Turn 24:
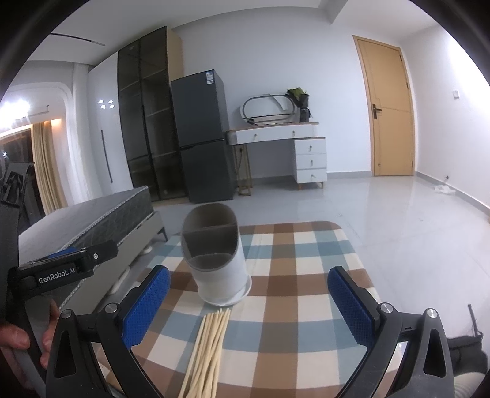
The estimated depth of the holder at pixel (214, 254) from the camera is 31 cm.
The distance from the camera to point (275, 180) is 236 cm.
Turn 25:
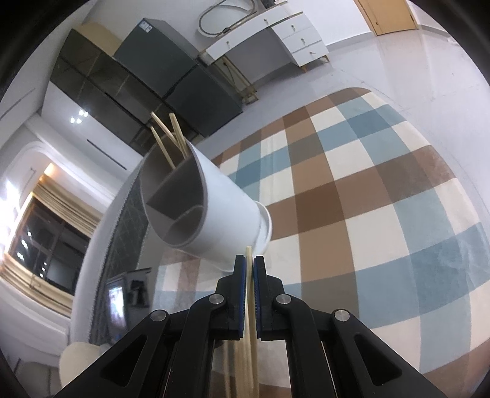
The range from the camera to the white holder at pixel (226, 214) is 19 cm.
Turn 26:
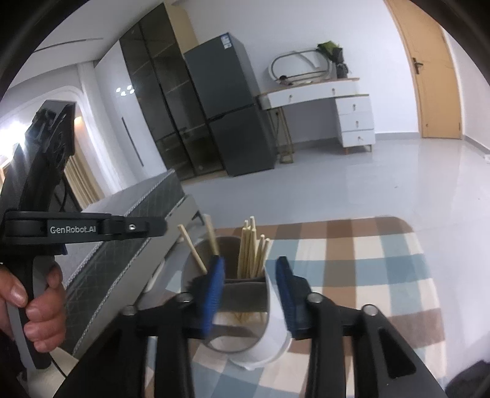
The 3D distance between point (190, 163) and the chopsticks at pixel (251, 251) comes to 204 cm.
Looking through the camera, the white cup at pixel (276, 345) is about 19 cm away.
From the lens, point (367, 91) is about 142 cm away.
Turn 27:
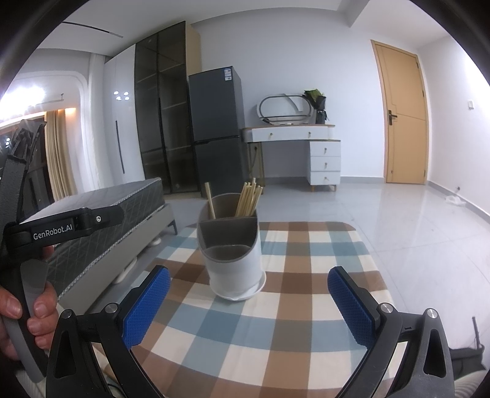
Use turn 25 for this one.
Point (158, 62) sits 108 cm from the camera.
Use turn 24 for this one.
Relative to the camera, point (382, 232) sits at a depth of 102 cm.
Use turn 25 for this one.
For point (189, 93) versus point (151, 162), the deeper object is point (189, 93).
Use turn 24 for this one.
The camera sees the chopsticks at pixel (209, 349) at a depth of 24 cm.
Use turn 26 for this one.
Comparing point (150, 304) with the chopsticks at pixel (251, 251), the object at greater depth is point (150, 304).
